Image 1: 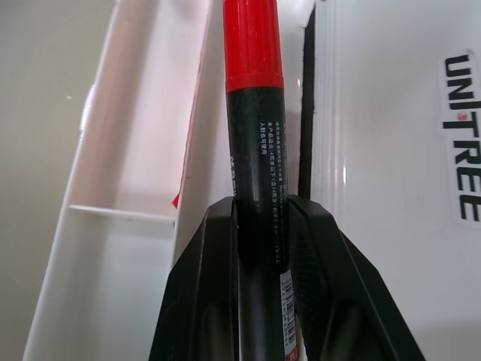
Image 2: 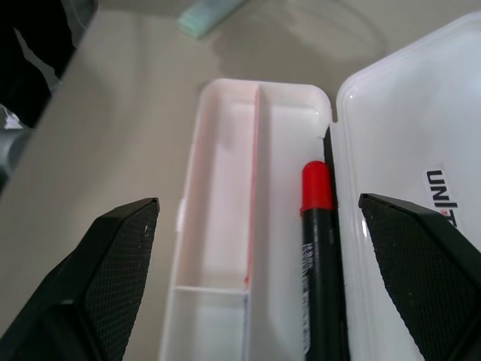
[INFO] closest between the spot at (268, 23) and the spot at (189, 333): the spot at (189, 333)
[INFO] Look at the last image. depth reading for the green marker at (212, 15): 26 cm
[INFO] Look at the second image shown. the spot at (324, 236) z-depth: 15 cm
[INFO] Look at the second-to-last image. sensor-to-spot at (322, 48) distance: 12 cm
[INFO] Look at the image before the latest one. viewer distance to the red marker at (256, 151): 9 cm
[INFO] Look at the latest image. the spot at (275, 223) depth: 17 cm
